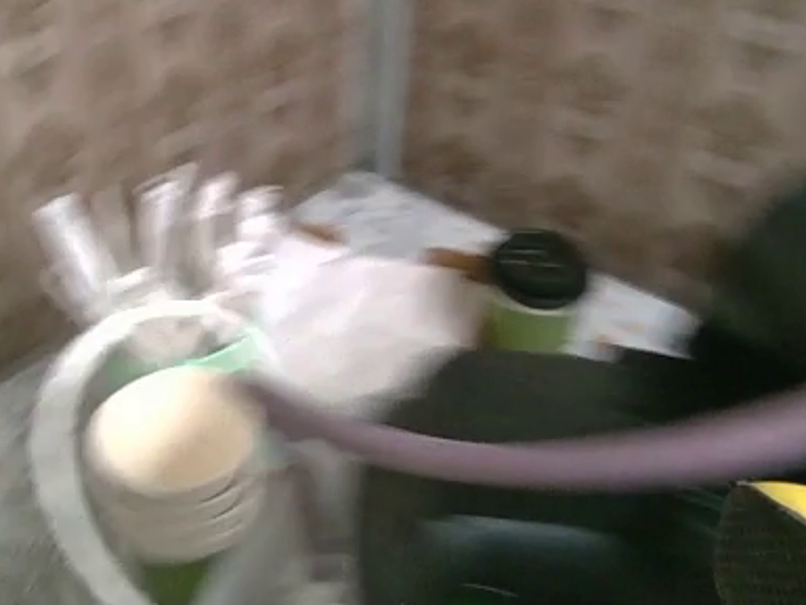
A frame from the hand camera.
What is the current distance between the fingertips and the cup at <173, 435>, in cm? 37.2
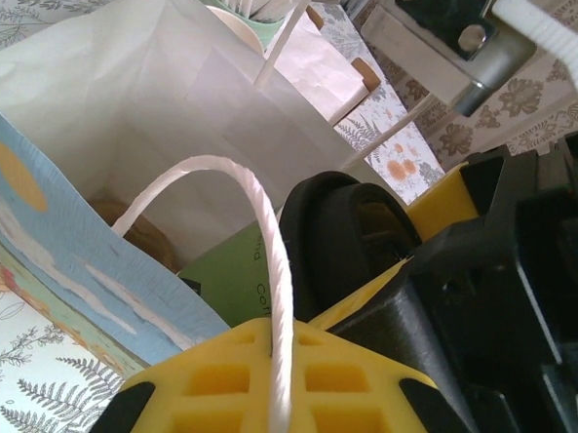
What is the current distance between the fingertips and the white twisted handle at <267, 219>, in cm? 3.8
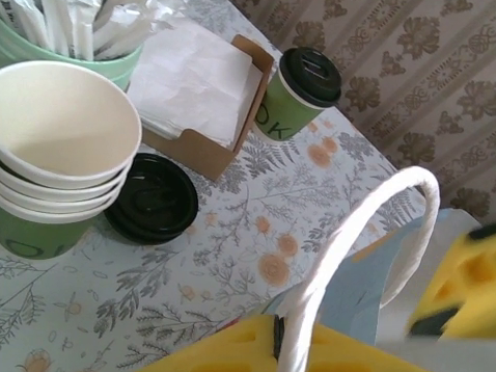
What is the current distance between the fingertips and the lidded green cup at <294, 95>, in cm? 41.3
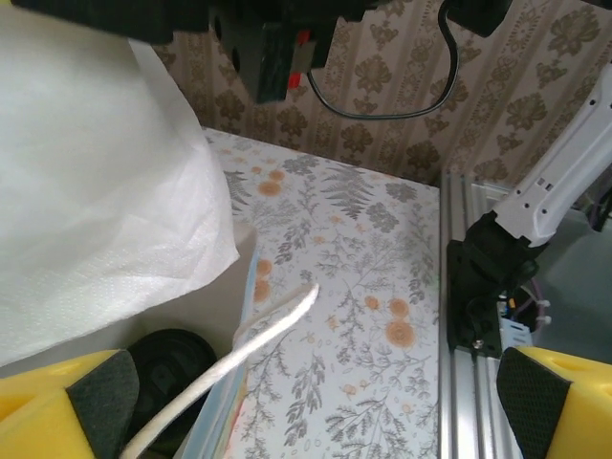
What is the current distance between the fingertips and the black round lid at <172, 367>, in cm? 24.9
